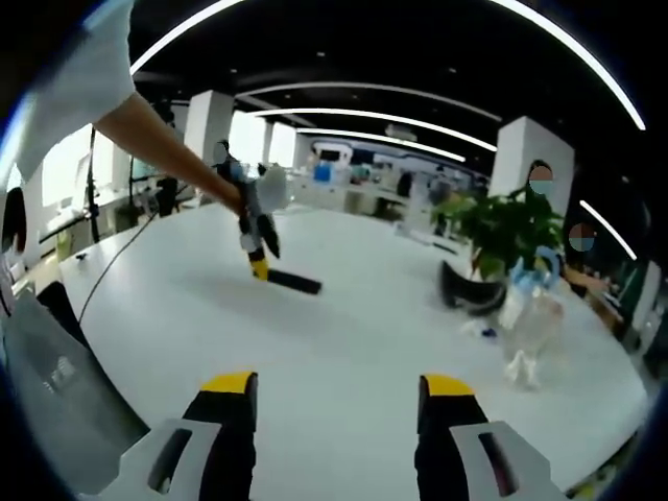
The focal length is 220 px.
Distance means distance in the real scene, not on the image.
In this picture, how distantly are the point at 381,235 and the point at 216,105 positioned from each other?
4.309 m

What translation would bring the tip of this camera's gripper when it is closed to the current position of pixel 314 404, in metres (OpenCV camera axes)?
(-0.035, 0.095, 0.086)

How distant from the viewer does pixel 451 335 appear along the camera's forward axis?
352mm

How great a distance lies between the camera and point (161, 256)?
445 millimetres

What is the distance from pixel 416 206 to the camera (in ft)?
8.602

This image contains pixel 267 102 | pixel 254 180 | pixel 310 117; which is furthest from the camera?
pixel 310 117

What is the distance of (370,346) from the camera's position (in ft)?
1.028

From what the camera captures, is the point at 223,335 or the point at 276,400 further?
the point at 223,335

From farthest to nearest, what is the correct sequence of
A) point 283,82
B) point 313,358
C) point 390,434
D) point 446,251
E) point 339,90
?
point 339,90, point 283,82, point 446,251, point 313,358, point 390,434

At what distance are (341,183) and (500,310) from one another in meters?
3.281

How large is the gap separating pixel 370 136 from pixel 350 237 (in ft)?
16.620

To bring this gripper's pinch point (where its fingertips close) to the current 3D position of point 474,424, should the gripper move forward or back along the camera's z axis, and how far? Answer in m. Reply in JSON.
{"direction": "back", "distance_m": 0.077}

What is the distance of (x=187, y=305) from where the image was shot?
316 millimetres

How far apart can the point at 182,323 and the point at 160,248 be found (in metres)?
0.356

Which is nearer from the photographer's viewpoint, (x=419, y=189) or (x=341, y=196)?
(x=341, y=196)

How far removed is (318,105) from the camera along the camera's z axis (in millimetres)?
4074

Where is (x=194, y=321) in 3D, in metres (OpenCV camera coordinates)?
(-0.220, 0.081, 0.287)

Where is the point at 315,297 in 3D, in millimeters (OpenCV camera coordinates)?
(-37, 53, 408)

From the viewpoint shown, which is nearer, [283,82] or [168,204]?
[168,204]

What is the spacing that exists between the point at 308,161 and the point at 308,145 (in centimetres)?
42.7

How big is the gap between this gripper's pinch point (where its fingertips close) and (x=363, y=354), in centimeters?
18.3

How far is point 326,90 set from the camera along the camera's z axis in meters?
3.124

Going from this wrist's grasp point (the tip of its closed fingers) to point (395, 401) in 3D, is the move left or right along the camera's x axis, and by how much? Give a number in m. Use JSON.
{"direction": "right", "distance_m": 0.060}

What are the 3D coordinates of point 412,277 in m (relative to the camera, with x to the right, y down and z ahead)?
(0.201, 0.019, 0.556)

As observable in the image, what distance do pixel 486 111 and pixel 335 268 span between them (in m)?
3.827

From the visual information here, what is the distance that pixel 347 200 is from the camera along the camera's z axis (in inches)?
112.57

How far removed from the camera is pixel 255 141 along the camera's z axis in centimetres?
470.8
